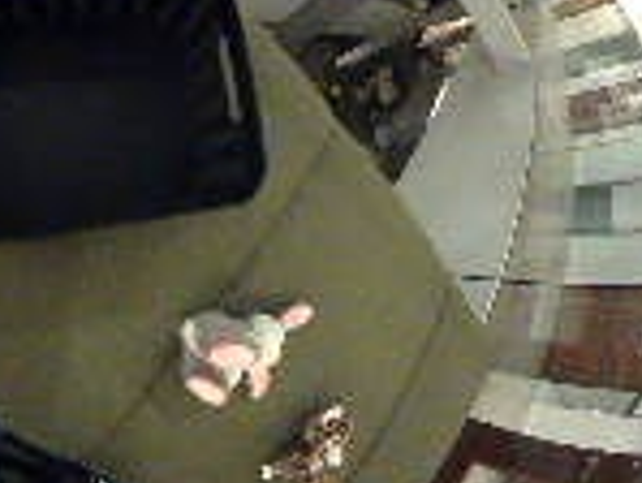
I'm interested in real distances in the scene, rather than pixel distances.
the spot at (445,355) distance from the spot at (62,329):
0.95m
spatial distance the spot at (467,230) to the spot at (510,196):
0.53m
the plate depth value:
Not visible
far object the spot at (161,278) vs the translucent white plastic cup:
No translucent white plastic cup in view
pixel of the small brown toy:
(308,450)
